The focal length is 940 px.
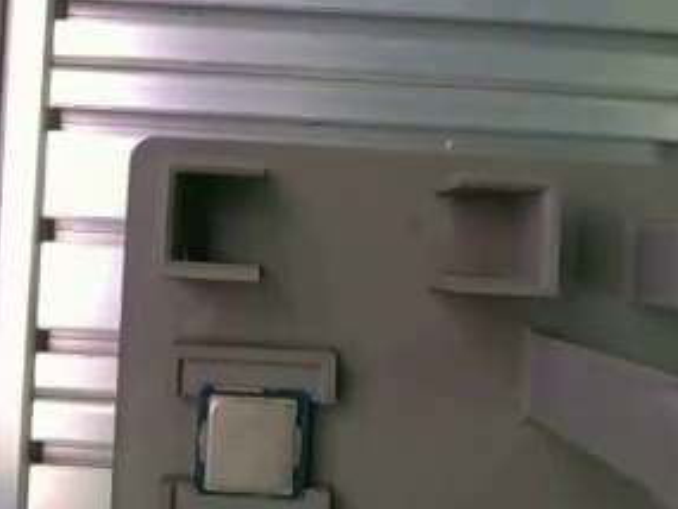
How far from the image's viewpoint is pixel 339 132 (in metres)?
0.341

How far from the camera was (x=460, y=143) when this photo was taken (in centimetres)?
34.6

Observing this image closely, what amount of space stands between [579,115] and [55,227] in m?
0.195

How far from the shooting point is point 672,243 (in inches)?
12.23

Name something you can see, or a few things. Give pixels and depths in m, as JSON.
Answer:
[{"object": "cpu", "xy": [250, 443], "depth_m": 0.319}]

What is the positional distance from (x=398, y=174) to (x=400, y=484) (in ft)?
0.358

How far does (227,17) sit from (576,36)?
0.420 feet

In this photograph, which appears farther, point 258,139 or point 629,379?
point 258,139

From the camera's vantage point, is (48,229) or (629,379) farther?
(48,229)

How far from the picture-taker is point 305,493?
0.324m

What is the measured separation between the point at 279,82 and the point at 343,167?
39 mm

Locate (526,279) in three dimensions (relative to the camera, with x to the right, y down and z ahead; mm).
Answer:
(60, 8, 308)

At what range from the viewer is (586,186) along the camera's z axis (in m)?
0.344

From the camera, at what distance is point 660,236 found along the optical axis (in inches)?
12.53

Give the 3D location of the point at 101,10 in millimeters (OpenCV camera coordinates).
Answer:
(-87, -89, 334)

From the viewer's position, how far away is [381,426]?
336 millimetres

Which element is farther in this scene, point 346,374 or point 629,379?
point 346,374

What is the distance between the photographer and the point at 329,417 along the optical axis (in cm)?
33.5
